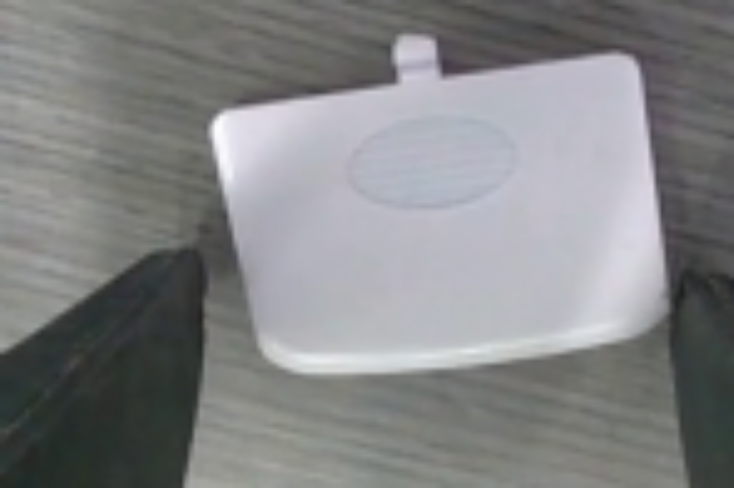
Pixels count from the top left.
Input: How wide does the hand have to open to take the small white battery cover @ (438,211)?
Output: ~4.8 cm.
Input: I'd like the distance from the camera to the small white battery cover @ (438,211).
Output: ~14.3 cm.
